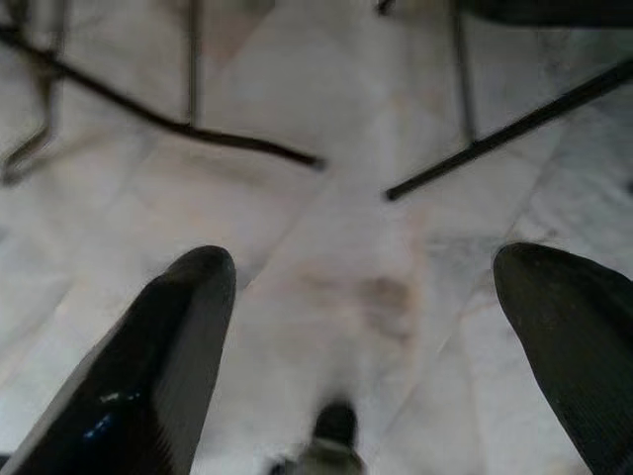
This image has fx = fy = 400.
(1) The surface at (x=412, y=334) from the pale floor tiles at (x=326, y=246), distance?
Solution: about 20.3 cm
(2) The surface at (x=615, y=369) from the surface at (x=363, y=333), distance?
Solution: about 60.7 cm
(3) The surface at (x=504, y=397) from the surface at (x=354, y=369), distance?
Solution: about 23.5 cm
(4) The surface at (x=436, y=237) from the surface at (x=87, y=281), distance?
Solution: about 63.5 cm
(5) From this vantage point, how far off is the pale floor tiles at (x=326, y=246)?
Solution: about 69.8 cm
